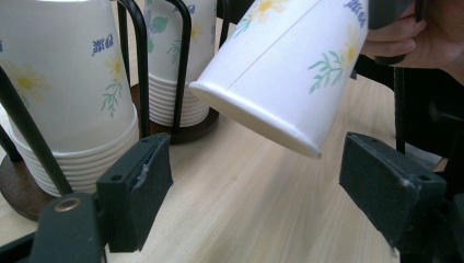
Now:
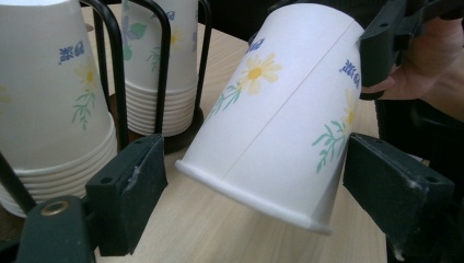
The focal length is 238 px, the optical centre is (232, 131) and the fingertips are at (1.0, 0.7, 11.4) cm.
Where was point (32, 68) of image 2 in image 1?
[69, 59]
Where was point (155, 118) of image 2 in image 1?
[174, 109]
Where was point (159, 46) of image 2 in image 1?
[179, 37]
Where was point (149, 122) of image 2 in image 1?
[168, 112]
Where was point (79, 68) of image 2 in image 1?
[109, 59]
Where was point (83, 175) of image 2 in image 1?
[110, 160]
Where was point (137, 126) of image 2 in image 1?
[157, 116]
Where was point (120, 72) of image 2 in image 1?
[145, 64]
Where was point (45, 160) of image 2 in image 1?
[78, 144]
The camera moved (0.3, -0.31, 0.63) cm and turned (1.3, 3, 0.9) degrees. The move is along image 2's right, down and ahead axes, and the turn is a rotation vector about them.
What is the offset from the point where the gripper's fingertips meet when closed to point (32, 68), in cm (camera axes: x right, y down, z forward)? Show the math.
Match in image 1: (69, 59)
Lens distortion: small
Corrected for the turn = (69, 59) rotated by (-1.3, -3, -0.9) degrees = (50, 65)
Shift in x = 50 − 32 = 18 px
Pixels from centre = 50 − 232 = -182 px
Depth = (focal length × move right − pixels from centre × move ahead) ÷ shift = (238 × 0.3 − (-182) × 0.63) ÷ 18 = (71.4 − (-114.66)) ÷ 18 = 186.06 ÷ 18 = 10.3 cm
Right of the camera = (x − centre x) × depth ÷ focal length = (32 − 232) × 10.3 ÷ 238 = -8.7 cm
Down from the camera = (y − centre y) × depth ÷ focal length = (68 − 131) × 10.3 ÷ 238 = -2.7 cm
From the fingertips = (right, down, depth) − fingertips = (-8.7, -2.7, 10.3) − (1.0, 0.7, 11.4) = (-9.7, -3.4, -1.1) cm
Is that point where the fingertips would close? no
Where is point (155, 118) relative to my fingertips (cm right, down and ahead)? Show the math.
Match in image 1: (174, 109)
Lens distortion: small
Corrected for the turn = (174, 109) rotated by (-1.3, -3, -0.9) degrees = (160, 115)
Shift in x = 160 − 155 = 5 px, too small to triangulate
Depth ≈ 20.4 cm
Right of the camera = (x − centre x) × depth ÷ focal length = (155 − 232) × 20.4 ÷ 238 = -6.6 cm
Down from the camera = (y − centre y) × depth ÷ focal length = (118 − 131) × 20.4 ÷ 238 = -1.1 cm
From the fingertips = (right, down, depth) − fingertips = (-6.6, -1.1, 20.4) − (1.0, 0.7, 11.4) = (-7.6, -1.8, 9.0) cm
Is that point where the fingertips would close? no
